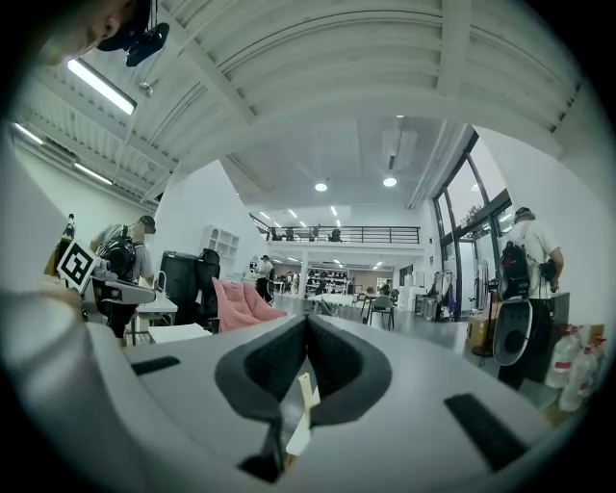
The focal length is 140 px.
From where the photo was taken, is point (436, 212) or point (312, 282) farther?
point (312, 282)

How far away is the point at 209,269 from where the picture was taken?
1.415m

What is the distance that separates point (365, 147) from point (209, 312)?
245.56 inches

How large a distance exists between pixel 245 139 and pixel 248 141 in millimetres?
38

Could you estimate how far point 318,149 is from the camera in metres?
4.997

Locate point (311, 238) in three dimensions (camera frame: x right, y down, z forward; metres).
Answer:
(0.194, -0.311, 7.050)

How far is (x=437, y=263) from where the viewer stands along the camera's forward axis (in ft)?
13.061

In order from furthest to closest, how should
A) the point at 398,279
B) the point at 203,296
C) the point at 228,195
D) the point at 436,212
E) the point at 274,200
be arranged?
the point at 274,200
the point at 398,279
the point at 436,212
the point at 228,195
the point at 203,296

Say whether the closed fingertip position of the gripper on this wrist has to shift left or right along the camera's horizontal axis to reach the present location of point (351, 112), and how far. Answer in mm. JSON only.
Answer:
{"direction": "right", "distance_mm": 384}

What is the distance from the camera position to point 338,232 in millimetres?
6842

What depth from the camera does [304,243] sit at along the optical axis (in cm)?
693.1

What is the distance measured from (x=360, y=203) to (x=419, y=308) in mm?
5048

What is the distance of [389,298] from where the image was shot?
2805 mm

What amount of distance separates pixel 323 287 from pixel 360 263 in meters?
3.174

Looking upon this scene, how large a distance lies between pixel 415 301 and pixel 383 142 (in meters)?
5.666

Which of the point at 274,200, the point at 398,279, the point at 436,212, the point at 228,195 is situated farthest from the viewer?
the point at 274,200

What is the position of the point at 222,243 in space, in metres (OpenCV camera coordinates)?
(-2.064, -0.038, 3.251)

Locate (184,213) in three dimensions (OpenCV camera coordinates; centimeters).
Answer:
(-247.0, -63.1, 236.5)

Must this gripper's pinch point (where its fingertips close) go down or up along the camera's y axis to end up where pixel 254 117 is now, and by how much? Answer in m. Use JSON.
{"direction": "up", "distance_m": 1.307}

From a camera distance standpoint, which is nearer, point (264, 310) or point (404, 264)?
point (264, 310)

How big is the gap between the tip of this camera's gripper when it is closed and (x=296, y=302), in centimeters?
567.8

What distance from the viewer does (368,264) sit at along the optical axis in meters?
6.824

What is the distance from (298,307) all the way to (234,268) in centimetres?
236.3

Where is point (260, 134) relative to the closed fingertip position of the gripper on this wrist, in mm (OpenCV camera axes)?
(-475, -1185, 1132)

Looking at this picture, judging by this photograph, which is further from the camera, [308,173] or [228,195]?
[308,173]

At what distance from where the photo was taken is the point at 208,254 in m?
1.453

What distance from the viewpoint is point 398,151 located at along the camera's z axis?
12.019 ft
